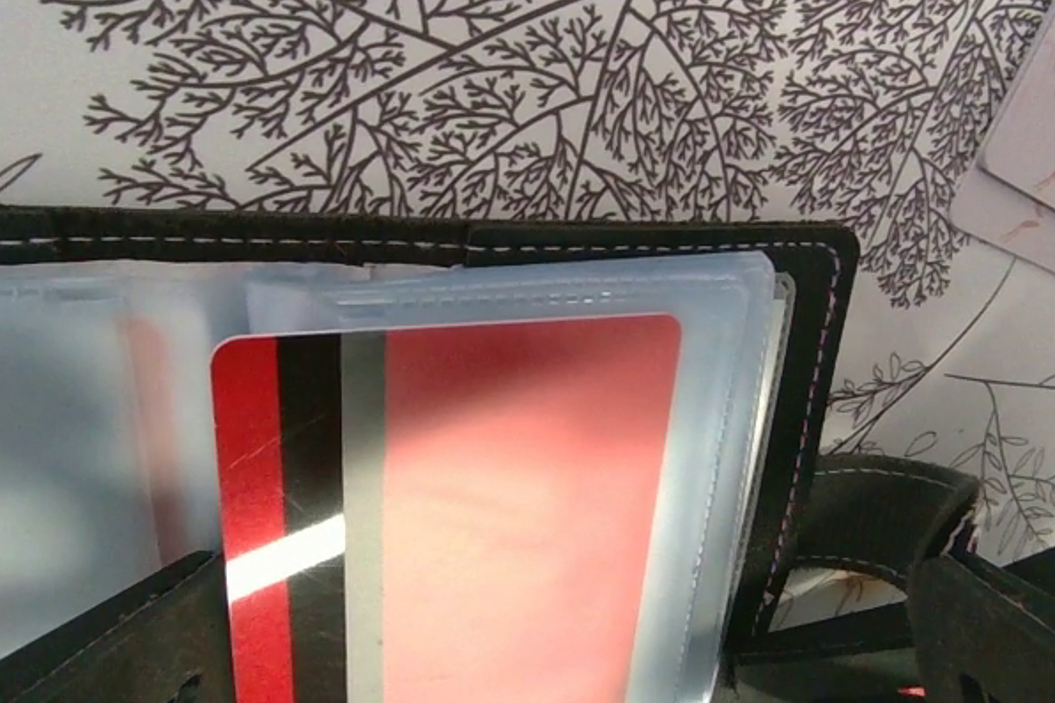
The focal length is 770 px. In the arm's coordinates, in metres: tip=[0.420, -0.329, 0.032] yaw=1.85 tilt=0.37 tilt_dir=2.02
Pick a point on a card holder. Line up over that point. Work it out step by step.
Card holder: pixel (59, 250)
Where the gripper would land: (560, 546)
Gap right in the picture ≈ -0.050 m
Gap up in the picture ≈ 0.046 m
Picture right, in the arm's axes = (cos(yaw), sin(yaw)) = (cos(1.85), sin(1.85)) = (-0.276, 0.961)
Picture up, in the arm's axes = (-sin(yaw), cos(yaw)) = (-0.961, -0.276)
Move = gap right × picture right + gap up × picture up = -0.050 × (-0.276, 0.961) + 0.046 × (-0.961, -0.276) = (-0.030, -0.061) m
New position = tip + move = (0.420, -0.329) + (-0.030, -0.061) = (0.390, -0.390) m
Length of the move = √((-0.030)² + (-0.061)²) = 0.068 m
Lined up before the move (within 0.02 m)? 0.068 ≥ 0.02, so no
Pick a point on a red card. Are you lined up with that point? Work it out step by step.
Red card: pixel (461, 441)
Where the gripper would land: (560, 546)
Gap right in the picture ≈ -0.012 m
Gap up in the picture ≈ 0.020 m
Picture right, in the arm's axes = (cos(yaw), sin(yaw)) = (cos(1.85), sin(1.85)) = (-0.276, 0.961)
Picture up, in the arm's axes = (-sin(yaw), cos(yaw)) = (-0.961, -0.276)
Move = gap right × picture right + gap up × picture up = -0.012 × (-0.276, 0.961) + 0.020 × (-0.961, -0.276) = (-0.016, -0.017) m
New position = tip + move = (0.420, -0.329) + (-0.016, -0.017) = (0.404, -0.346) m
Length of the move = √((-0.016)² + (-0.017)²) = 0.023 m
Lined up (within 0.02 m)? 0.023 ≥ 0.02, so no
